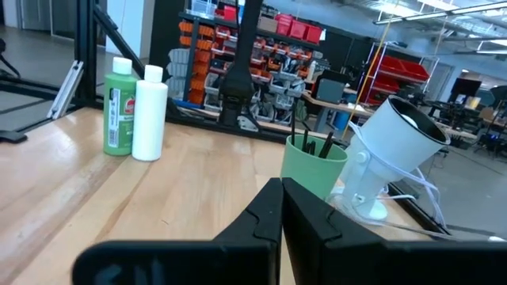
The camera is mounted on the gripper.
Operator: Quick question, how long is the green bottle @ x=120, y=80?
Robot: 16.1 cm.
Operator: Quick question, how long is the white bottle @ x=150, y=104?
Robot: 16.3 cm.
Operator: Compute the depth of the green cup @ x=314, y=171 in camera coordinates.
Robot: 32.3 cm.
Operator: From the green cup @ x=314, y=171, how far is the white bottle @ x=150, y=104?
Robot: 27.9 cm.
